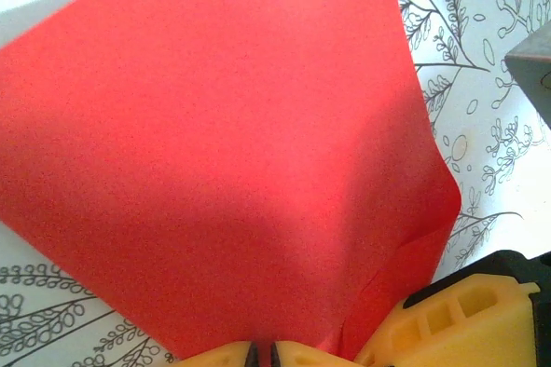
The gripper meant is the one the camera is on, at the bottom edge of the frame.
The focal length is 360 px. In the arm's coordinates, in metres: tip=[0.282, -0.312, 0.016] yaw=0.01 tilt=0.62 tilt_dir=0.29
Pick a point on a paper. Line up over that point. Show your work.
Paper: pixel (207, 158)
Where the gripper would land: (262, 356)
Offset right in the image ≈ -0.012 m
Offset up in the image ≈ 0.052 m
Image right, in the arm's axes = (cos(yaw), sin(yaw)) = (cos(0.01), sin(0.01)) = (1.000, 0.010)
Image up, in the arm's axes = (-sin(yaw), cos(yaw)) = (-0.010, 1.000)
Move = offset right · image right + offset up · image up = -0.012 · (1.000, 0.010) + 0.052 · (-0.010, 1.000) = (-0.013, 0.052) m
New position = tip + move = (0.282, -0.312) + (-0.013, 0.052) = (0.269, -0.260) m
Distance to move = √((-0.013)² + 0.052²) = 0.054 m
Lined up already (within 0.02 m)? 0.054 ≥ 0.02, so no
